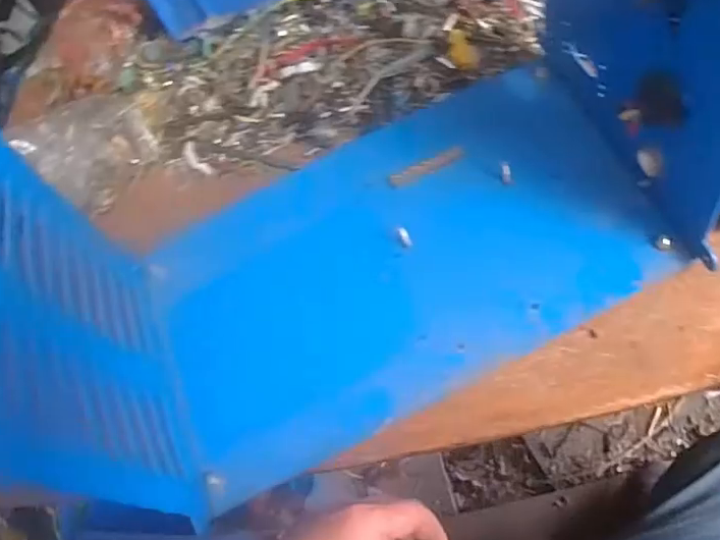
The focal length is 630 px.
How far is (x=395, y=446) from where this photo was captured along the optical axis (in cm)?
40.9

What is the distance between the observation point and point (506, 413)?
1.271 feet

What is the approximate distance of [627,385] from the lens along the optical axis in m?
0.368

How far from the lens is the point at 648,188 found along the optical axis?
393mm

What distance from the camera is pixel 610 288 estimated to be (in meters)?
0.388

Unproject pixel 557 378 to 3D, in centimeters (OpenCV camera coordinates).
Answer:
(12.5, 7.0, 38.3)

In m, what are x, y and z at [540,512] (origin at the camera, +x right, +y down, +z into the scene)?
(0.278, 0.402, 0.949)

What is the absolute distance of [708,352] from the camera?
35.4 cm

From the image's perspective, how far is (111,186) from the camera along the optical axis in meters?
0.572

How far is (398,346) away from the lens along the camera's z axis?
0.415m

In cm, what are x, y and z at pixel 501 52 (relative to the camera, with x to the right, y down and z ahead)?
(11.2, -18.6, 50.2)

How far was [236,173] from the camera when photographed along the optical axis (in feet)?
1.770
